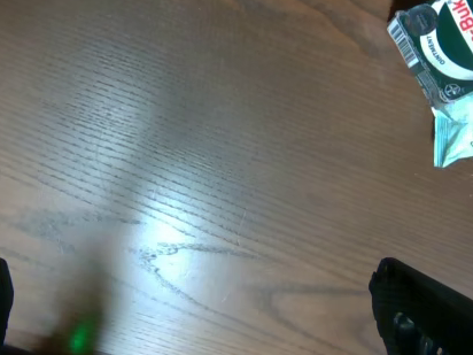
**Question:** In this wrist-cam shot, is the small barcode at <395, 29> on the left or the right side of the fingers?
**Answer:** Right

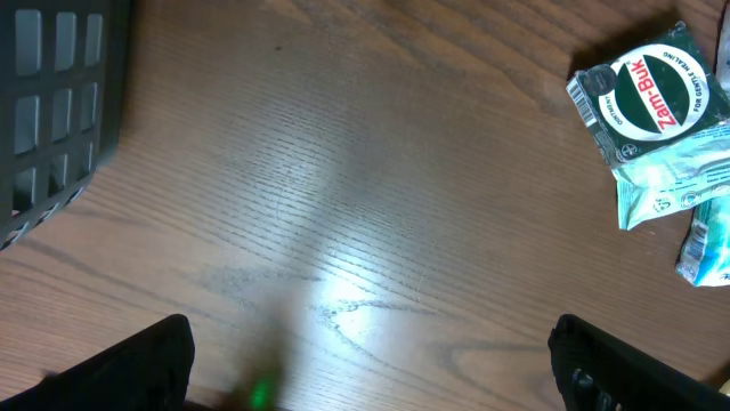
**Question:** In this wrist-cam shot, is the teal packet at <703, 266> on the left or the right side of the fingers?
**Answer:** Right

